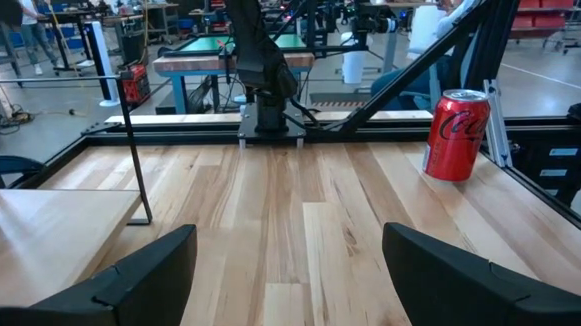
**The length of the red cola can at (x=462, y=111) is what?**
12.7 cm

**what depth is the red cola can at (x=462, y=111) at**
42.0 cm

